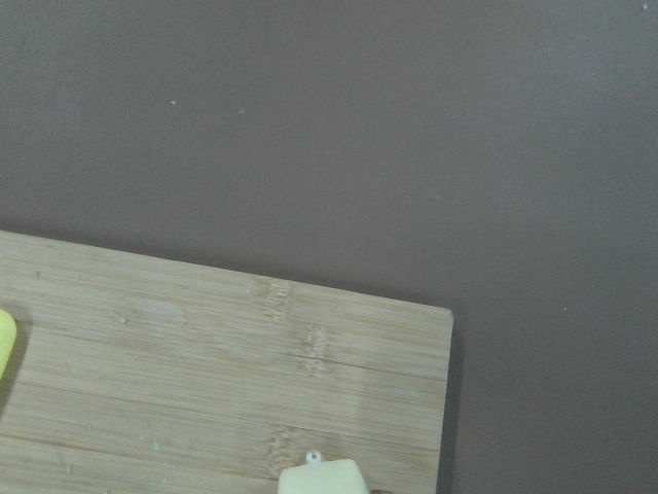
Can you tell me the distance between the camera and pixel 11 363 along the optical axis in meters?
0.21

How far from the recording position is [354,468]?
19.7 centimetres

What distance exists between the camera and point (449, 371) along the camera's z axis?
0.24 metres

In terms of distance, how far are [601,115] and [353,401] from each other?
215mm

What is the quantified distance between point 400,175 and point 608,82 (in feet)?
0.46

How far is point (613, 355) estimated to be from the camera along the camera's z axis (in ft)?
0.81

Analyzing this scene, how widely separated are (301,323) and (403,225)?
7.5 cm

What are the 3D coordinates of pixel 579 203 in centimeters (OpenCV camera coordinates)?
(13.7, -2.6, 26.3)

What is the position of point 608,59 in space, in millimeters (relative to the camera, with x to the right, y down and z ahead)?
(166, -113, 283)

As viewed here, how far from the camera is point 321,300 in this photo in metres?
0.23

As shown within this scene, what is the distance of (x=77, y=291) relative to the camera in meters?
0.22

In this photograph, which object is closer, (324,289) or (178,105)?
(324,289)

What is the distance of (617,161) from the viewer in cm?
27.0

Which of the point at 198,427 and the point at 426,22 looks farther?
the point at 426,22

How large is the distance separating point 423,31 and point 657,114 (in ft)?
0.48

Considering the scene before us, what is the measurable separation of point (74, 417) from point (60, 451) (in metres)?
0.01

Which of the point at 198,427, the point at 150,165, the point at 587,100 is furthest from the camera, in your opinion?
the point at 587,100

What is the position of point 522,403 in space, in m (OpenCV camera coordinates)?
(0.097, 0.077, 0.239)

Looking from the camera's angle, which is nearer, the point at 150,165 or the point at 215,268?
the point at 215,268

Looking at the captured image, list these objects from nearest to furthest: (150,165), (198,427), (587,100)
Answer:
1. (198,427)
2. (150,165)
3. (587,100)

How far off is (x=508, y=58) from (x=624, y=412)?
0.20 meters

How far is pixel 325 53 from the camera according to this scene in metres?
0.27

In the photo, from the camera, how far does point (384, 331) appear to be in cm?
22.6
